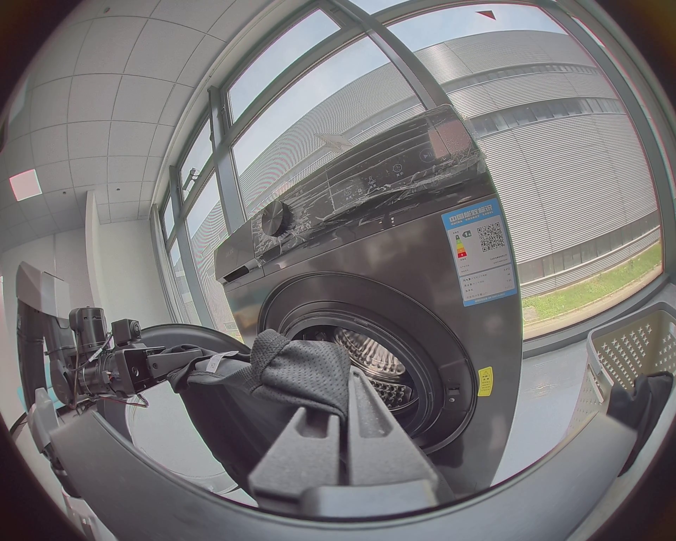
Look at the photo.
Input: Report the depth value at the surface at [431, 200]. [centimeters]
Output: 18.1 centimeters.
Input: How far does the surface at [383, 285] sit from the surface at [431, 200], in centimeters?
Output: 11.9 centimeters.
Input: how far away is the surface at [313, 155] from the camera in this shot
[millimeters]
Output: 964 millimeters.
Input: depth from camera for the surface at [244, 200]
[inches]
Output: 53.5 inches.
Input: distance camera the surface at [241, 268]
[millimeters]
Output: 368 millimeters.
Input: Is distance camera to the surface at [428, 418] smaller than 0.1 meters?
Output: No.
